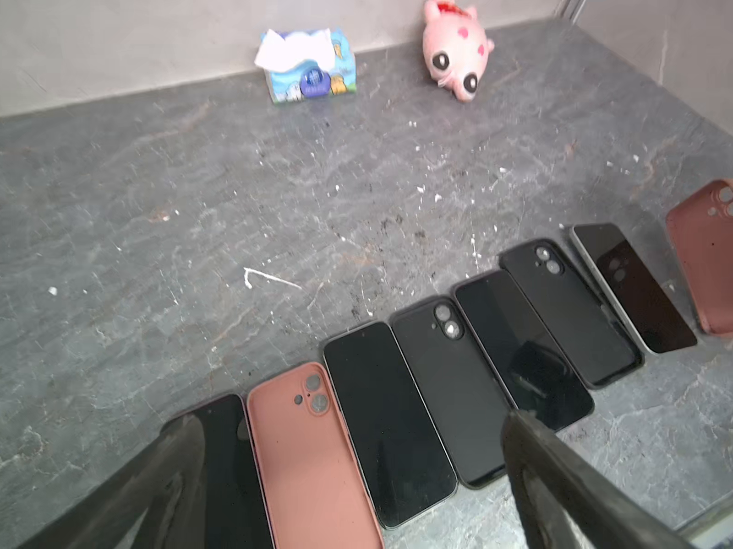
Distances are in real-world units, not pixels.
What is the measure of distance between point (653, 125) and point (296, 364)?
644 mm

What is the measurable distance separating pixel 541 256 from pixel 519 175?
0.411 ft

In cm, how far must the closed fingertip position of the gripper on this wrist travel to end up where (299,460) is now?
19.8

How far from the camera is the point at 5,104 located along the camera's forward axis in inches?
17.38

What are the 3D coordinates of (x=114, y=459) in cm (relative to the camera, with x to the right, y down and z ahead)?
(-21.0, 14.4, 25.4)

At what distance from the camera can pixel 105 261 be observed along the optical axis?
336 mm

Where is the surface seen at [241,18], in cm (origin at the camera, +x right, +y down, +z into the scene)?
(-20.5, -39.3, 47.9)

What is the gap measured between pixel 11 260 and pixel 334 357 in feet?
1.26

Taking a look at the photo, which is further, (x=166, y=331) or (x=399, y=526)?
(x=166, y=331)

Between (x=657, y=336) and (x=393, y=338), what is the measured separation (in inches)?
10.81

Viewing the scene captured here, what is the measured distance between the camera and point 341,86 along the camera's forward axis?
484mm

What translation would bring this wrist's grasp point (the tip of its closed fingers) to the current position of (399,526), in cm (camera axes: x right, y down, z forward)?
(2.9, 13.4, 14.9)

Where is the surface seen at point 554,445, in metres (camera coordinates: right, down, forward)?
(0.046, 0.040, 0.080)

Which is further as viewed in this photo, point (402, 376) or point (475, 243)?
point (475, 243)

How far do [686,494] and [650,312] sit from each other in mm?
155

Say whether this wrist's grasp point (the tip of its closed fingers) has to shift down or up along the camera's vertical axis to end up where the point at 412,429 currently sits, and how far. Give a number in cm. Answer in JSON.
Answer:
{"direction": "down", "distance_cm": 7.9}

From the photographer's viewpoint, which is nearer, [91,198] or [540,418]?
[540,418]

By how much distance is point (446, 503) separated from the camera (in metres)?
0.26

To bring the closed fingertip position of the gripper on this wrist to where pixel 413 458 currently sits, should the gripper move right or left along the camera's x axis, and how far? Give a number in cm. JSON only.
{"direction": "right", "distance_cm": 4.3}

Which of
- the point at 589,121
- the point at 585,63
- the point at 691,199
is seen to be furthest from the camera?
the point at 585,63

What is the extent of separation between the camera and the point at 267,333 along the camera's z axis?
0.31 m

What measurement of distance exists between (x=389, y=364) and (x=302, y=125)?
0.36 metres

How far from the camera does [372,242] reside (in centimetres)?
36.9

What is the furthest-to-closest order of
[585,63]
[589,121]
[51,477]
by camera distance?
[585,63], [589,121], [51,477]

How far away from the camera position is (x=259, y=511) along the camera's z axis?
0.792ft

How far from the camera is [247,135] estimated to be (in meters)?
0.44

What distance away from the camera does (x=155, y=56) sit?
471mm
